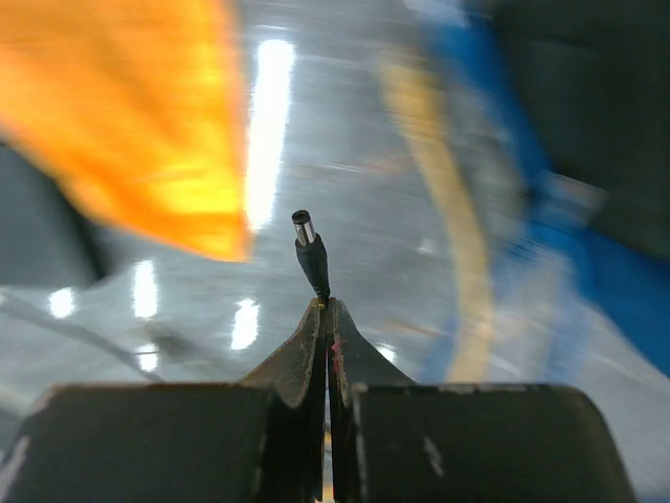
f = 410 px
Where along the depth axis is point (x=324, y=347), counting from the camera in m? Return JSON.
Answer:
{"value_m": 0.099}
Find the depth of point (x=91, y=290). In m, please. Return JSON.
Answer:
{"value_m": 0.311}
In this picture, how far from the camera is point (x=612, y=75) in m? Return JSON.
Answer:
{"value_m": 0.139}
